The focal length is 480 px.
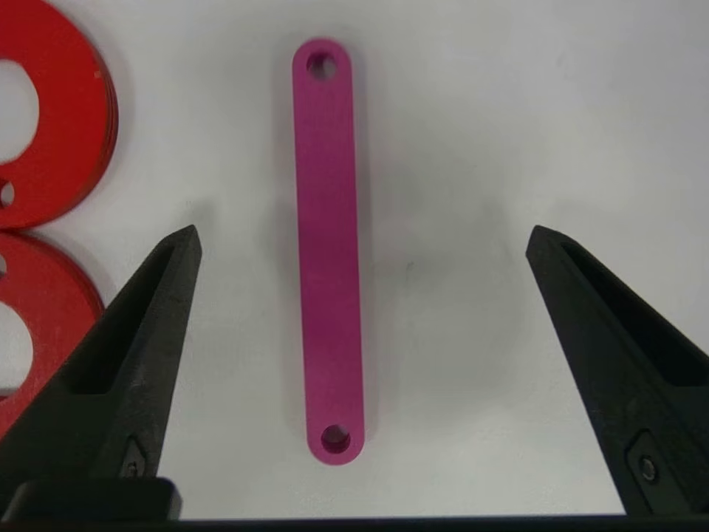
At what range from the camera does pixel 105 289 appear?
14.6 cm

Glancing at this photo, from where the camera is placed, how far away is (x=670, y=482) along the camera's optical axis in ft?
0.253

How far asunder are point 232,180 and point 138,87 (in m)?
0.041

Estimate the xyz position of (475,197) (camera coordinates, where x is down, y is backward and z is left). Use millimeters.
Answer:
(-22, -155, -39)

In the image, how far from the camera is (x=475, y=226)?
156 mm

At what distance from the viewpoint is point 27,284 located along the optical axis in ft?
0.447

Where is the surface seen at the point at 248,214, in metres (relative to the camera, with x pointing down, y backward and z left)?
(-0.016, -0.149, 0.034)

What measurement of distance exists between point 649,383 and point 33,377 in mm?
157

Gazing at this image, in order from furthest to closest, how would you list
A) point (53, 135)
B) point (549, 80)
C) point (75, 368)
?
point (549, 80), point (53, 135), point (75, 368)

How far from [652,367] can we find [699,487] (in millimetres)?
19

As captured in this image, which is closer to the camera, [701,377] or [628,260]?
[701,377]

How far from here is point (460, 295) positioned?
0.156 m

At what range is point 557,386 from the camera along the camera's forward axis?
0.160m

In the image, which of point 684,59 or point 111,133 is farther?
point 684,59

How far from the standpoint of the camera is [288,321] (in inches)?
5.99

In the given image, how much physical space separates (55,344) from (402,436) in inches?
4.38

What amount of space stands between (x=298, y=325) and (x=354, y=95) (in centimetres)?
7.5

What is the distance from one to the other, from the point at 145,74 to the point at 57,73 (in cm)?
2.5

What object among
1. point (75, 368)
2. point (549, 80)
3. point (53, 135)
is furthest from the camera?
point (549, 80)

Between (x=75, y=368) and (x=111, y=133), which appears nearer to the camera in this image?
(x=75, y=368)

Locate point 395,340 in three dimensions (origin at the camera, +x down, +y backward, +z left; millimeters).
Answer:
(24, -155, -13)

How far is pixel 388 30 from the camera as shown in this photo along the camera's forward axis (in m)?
0.153

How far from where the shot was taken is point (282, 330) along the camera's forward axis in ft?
0.499
